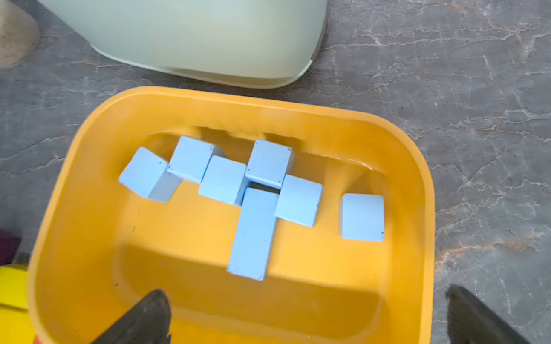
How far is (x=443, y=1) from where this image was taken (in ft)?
0.827

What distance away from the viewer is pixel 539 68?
22.7 cm

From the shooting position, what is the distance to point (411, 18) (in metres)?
0.255

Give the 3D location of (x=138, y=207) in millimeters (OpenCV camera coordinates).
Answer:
(-116, 27, 267)

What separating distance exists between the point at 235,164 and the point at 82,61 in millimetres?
212

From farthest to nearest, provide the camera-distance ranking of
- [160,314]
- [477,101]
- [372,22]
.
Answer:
[372,22] → [477,101] → [160,314]

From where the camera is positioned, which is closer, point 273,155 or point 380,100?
point 273,155

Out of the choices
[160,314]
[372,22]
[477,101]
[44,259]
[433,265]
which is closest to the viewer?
[160,314]

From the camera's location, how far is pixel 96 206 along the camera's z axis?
0.788 ft

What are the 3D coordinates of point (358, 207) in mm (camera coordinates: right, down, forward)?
(61, 24, 205)

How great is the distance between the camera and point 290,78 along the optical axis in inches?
9.41

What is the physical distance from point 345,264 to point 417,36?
0.207 meters

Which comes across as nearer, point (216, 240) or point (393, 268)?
point (393, 268)

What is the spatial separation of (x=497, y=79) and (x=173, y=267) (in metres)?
0.320

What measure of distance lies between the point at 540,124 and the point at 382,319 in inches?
8.02

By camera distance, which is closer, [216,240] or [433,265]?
[433,265]

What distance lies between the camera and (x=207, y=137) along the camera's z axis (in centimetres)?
26.3

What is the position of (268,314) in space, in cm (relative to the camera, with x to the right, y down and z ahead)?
(-0.4, 10.0, 23.3)

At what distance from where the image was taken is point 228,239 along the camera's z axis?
24.9 cm

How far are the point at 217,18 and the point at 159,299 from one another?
0.479 ft

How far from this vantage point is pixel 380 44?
25.6cm

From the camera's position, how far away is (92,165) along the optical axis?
0.229m

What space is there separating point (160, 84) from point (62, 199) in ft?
0.415
